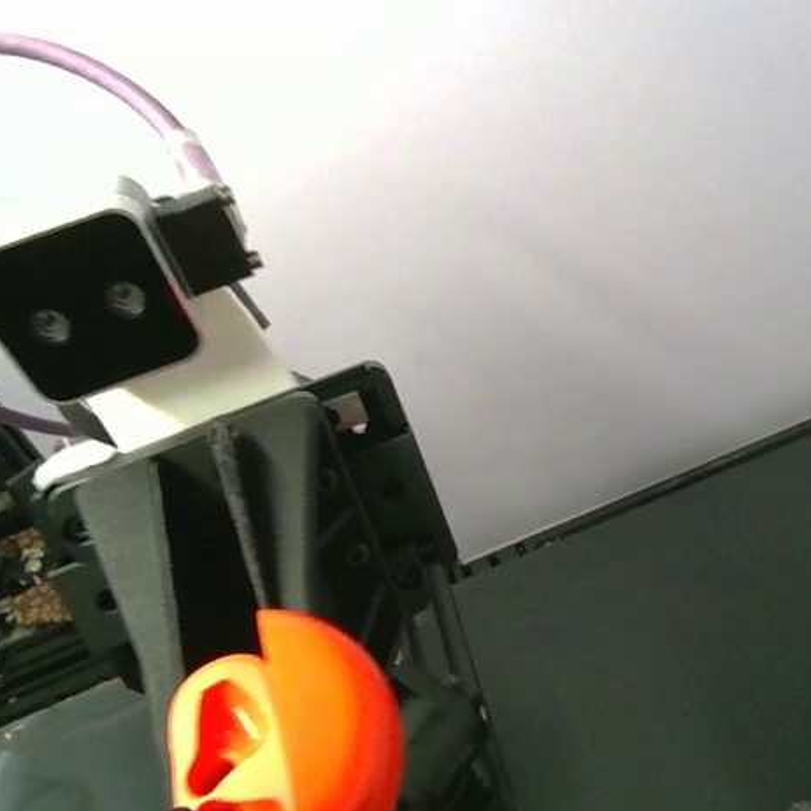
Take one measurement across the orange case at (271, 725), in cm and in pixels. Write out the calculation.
Actual span ~ 4.0 cm
Edges: (169, 725), (401, 725)
Apparent span = 401 - 169 = 232 px
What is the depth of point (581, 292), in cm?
69.7
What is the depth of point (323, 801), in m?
0.108
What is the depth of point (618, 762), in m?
0.538
